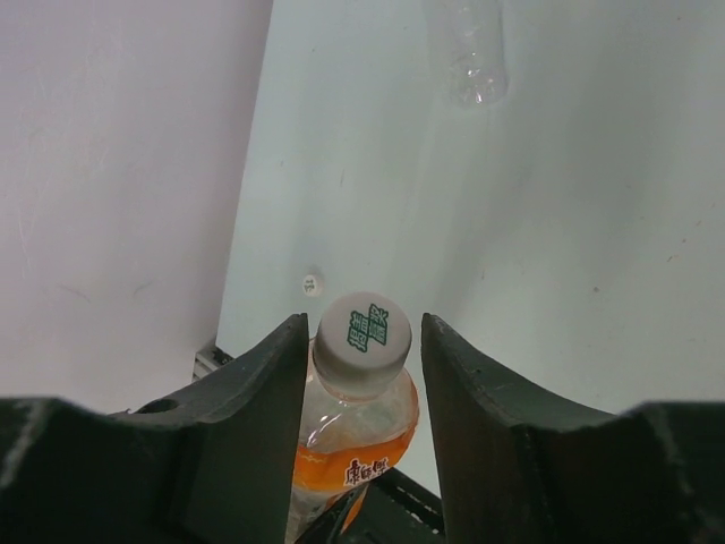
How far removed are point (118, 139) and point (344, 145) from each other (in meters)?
0.350

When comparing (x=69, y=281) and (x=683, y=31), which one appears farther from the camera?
(x=69, y=281)

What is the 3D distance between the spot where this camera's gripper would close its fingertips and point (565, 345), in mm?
293

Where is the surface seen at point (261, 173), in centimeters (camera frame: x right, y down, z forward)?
(-17.2, -16.3, 71.6)

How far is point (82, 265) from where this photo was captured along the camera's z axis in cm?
65.7

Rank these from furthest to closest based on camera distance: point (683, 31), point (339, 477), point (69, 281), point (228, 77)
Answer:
point (228, 77), point (69, 281), point (683, 31), point (339, 477)

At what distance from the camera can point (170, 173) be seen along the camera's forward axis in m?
0.719

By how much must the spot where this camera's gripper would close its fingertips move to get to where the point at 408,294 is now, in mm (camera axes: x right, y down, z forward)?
(47, 5, 351)

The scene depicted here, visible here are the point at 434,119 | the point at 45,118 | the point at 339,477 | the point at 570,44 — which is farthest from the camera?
the point at 45,118

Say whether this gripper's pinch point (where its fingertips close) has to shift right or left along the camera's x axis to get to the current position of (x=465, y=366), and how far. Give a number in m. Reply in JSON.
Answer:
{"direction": "right", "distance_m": 0.023}

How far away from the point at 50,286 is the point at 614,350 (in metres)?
0.717

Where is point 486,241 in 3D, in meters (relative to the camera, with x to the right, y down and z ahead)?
(0.118, -0.032, 0.438)

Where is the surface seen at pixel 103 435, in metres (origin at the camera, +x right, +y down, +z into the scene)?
(-0.025, 0.015, 0.042)

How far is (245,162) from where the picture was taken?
757mm

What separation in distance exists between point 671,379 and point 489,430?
34.0 cm

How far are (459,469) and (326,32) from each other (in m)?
0.660

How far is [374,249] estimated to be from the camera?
1.767 feet

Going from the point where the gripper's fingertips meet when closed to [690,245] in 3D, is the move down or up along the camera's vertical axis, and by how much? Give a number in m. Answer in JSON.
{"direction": "up", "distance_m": 0.039}

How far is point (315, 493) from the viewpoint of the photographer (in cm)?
17.4

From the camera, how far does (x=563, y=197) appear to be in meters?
0.390

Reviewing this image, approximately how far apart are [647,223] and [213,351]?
719 mm

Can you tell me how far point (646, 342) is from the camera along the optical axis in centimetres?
34.1

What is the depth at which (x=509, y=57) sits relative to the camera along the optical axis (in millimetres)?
432

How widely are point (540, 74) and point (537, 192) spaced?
11.1cm

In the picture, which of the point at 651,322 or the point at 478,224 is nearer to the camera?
the point at 651,322

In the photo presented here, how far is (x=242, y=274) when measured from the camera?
73.4 cm

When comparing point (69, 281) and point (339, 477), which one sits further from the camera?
point (69, 281)
